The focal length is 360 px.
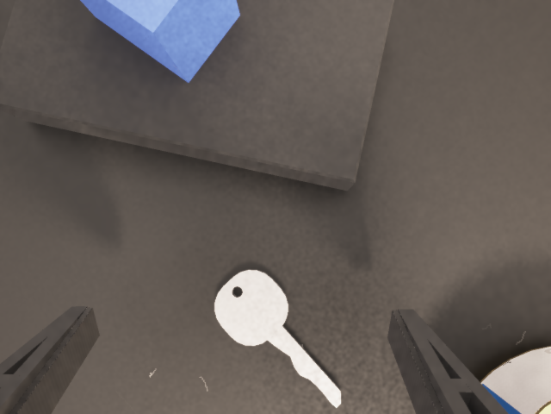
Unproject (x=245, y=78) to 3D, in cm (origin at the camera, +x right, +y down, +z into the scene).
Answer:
(-1.0, -4.3, 12.0)

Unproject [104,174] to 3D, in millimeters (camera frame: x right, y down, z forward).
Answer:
(-68, -13, 142)

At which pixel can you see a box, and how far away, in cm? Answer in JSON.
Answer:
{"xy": [233, 106], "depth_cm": 12.0}

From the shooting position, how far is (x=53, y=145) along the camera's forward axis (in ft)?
0.475

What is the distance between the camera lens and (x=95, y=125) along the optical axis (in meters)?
0.123

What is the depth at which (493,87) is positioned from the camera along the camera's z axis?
135 millimetres

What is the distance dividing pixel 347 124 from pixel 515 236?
0.075 m

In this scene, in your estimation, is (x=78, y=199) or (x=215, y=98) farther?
(x=78, y=199)

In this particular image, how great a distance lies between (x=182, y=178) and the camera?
0.140 metres

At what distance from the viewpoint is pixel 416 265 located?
0.429 ft

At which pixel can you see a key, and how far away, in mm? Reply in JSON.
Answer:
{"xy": [266, 323], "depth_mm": 130}

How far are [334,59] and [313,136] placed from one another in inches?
1.06

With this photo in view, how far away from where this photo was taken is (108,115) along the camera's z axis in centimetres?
12.2

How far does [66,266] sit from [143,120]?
0.219 feet

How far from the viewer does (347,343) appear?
130mm

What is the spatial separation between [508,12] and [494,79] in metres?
0.027

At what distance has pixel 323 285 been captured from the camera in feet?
0.434
